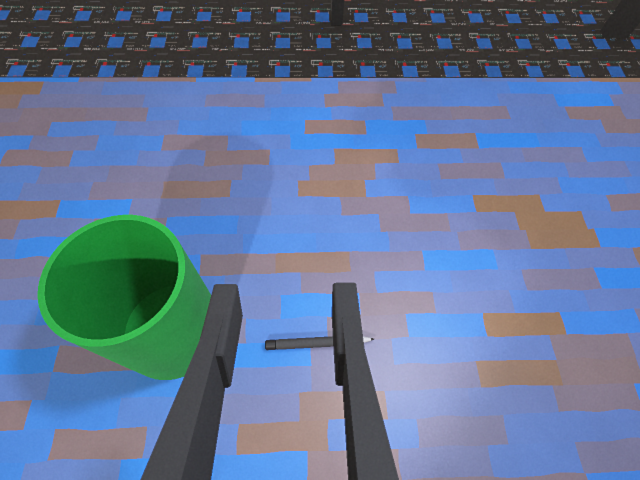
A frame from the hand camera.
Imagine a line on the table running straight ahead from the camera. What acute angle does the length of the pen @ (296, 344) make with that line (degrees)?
83 deg

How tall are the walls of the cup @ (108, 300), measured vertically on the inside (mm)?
124 mm

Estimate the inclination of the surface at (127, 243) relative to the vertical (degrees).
0 deg

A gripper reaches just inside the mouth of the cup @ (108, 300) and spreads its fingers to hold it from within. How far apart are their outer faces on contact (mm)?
82 mm

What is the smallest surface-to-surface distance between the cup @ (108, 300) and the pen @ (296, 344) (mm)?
42 mm

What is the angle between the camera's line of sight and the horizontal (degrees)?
62 deg

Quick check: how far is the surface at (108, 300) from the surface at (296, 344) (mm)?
162 mm

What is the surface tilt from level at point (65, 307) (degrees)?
90 deg

